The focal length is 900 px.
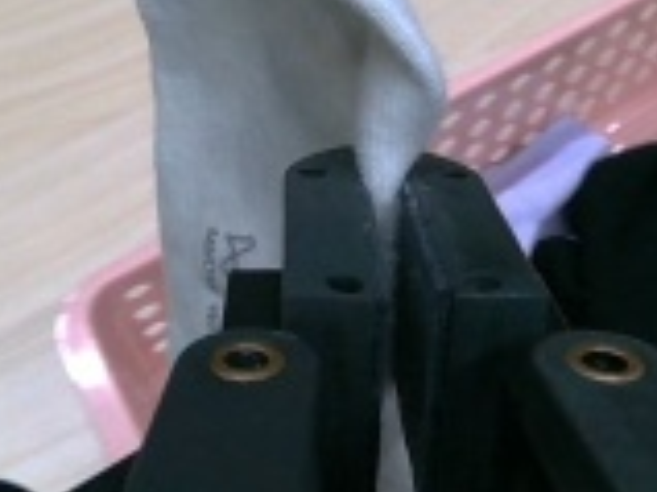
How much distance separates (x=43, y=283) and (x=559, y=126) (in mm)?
215

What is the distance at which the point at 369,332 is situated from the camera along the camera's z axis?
0.08m

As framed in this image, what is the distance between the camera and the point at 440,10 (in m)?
0.42

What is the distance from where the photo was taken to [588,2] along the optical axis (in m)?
0.42

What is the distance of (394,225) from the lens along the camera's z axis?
107 mm

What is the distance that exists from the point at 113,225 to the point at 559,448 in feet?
1.05

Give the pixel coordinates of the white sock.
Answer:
(266,22)

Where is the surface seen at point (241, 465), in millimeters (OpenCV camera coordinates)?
(-6, 15, 64)

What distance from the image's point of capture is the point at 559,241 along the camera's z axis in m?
0.34

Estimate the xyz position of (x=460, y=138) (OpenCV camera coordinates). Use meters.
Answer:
(0.048, -0.039, 0.327)

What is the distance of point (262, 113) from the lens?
128mm

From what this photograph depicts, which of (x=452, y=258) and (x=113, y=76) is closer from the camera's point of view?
(x=452, y=258)

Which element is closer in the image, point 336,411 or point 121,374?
point 336,411

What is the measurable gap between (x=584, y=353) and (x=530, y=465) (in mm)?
12

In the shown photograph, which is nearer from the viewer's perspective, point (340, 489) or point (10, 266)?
point (340, 489)

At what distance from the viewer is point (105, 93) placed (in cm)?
39.8

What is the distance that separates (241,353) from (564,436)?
2.7 centimetres

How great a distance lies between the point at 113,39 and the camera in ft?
1.35
